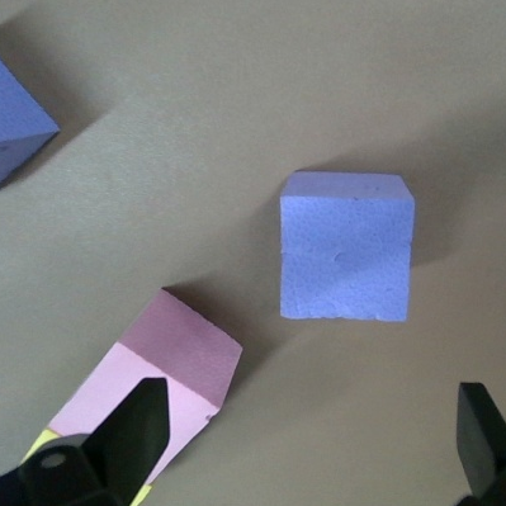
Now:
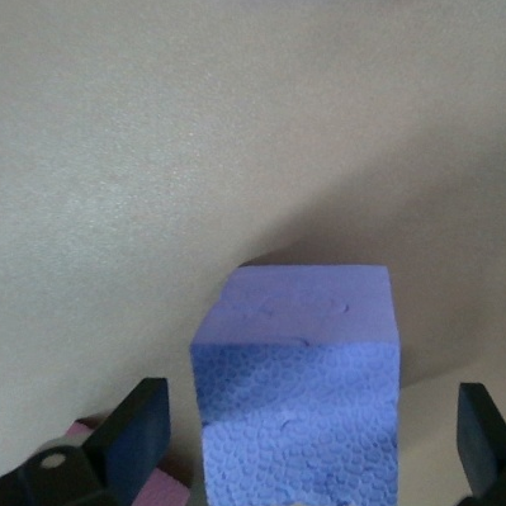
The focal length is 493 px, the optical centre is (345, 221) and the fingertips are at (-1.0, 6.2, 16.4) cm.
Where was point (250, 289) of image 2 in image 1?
[309, 180]
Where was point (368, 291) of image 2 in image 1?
[389, 183]
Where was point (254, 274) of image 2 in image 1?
[308, 174]
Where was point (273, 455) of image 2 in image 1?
[328, 278]
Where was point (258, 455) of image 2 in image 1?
[318, 277]
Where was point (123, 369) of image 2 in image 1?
[202, 248]
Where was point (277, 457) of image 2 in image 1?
[330, 279]
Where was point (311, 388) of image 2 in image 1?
[357, 229]
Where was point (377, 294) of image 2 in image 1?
[396, 184]
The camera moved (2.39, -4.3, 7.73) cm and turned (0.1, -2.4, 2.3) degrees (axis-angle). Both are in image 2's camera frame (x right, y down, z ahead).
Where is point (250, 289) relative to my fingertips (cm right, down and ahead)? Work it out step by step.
Match in image 1: (309, 180)
Lens distortion: small
Corrected for the turn = (309, 180) rotated by (-0.1, 2.4, -2.3) degrees = (328, 182)
Shift in y = 182 - 289 = -107 px
Pixels from centre = 182 - 221 = -39 px
Depth = (focal length * move down - pixels from centre * move ahead) / shift = (493 * (-4.3) - (-39) * 7.73) / (-107) = (-2119.9 - (-301.47)) / (-107) = -1818.43 / (-107) = 17.0 cm
Right of the camera = (x - centre x) * depth / focal length = (250 - 345) * 17.0 / 493 = -3.3 cm
Down from the camera = (y - centre y) * depth / focal length = (289 - 221) * 17.0 / 493 = 2.3 cm
Offset = (right, down, depth) - fingertips = (-3.3, 2.3, 17.0) - (-1.0, 6.2, 16.4) = (-2.3, -3.9, 0.6) cm
Would closing now pinch that exact spot? no
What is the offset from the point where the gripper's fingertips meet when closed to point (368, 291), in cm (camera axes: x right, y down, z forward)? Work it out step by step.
Match in image 1: (389, 183)
Lens distortion: small
Corrected for the turn = (389, 183) rotated by (-0.1, 2.4, -2.3) degrees = (408, 182)
Shift in y = 182 - 291 = -109 px
Pixels from centre = 182 - 221 = -39 px
Depth = (focal length * move down - pixels from centre * move ahead) / shift = (493 * (-4.3) - (-39) * 7.73) / (-109) = (-2119.9 - (-301.47)) / (-109) = -1818.43 / (-109) = 16.7 cm
Right of the camera = (x - centre x) * depth / focal length = (368 - 345) * 16.7 / 493 = 0.8 cm
Down from the camera = (y - centre y) * depth / focal length = (291 - 221) * 16.7 / 493 = 2.4 cm
Offset = (right, down, depth) - fingertips = (0.8, 2.4, 16.7) - (-1.0, 6.2, 16.4) = (1.8, -3.8, 0.3) cm
Would closing now pinch that exact spot? no
